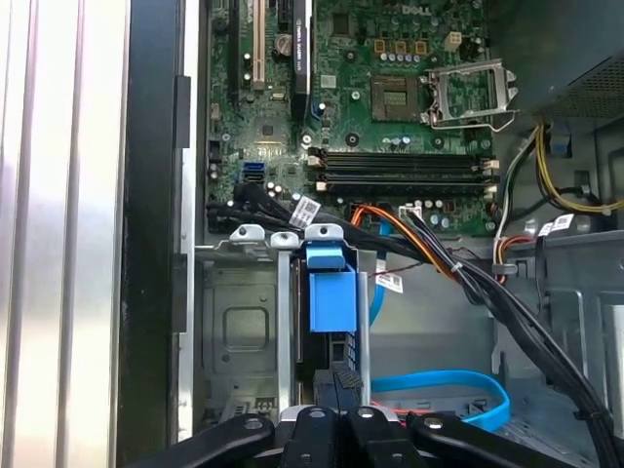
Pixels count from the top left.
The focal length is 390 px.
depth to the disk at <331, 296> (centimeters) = 17.2
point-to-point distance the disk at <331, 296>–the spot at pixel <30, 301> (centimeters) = 27.4
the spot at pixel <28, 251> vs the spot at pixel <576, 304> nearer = spot at pixel <576, 304>
